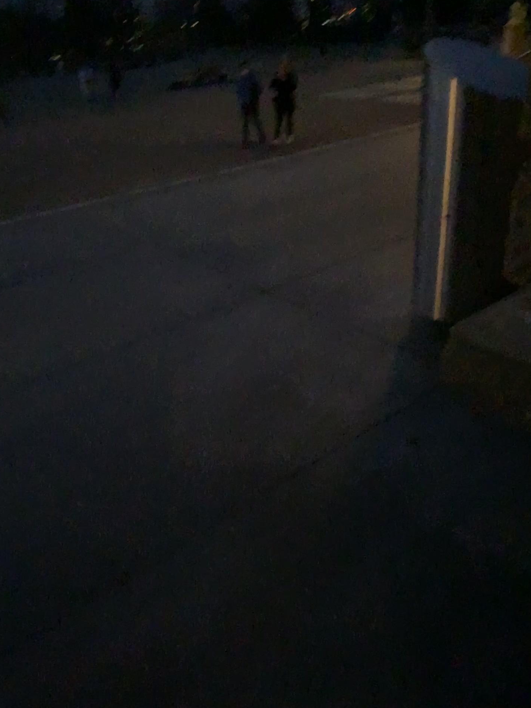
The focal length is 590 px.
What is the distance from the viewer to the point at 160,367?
2.78 meters

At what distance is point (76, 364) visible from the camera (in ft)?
9.40

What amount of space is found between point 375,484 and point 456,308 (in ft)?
3.93

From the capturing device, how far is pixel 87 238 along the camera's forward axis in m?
4.56

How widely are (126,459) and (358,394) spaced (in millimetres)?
959

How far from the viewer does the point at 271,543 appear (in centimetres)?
181

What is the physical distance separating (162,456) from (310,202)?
3278 mm

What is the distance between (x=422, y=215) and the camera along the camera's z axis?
111 inches

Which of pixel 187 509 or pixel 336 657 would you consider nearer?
pixel 336 657

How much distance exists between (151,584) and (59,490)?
1.92ft

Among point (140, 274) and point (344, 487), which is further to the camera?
point (140, 274)

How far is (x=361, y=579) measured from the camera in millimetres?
1676

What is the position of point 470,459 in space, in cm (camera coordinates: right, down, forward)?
(71, 37, 207)

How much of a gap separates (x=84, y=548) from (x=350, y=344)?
151 centimetres

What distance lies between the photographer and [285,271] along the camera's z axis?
3.68m

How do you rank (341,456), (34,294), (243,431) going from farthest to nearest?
(34,294), (243,431), (341,456)

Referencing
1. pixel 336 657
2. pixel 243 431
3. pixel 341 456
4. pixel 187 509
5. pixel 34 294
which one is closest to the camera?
pixel 336 657

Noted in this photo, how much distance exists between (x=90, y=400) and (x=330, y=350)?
111 centimetres

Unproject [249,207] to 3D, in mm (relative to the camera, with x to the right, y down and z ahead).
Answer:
(-134, -1223, 4955)

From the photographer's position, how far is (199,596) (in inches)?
65.7

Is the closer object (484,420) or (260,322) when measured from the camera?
(484,420)

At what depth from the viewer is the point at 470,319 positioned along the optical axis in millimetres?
2411

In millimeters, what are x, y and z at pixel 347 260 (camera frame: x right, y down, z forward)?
(518, -591, 3762)
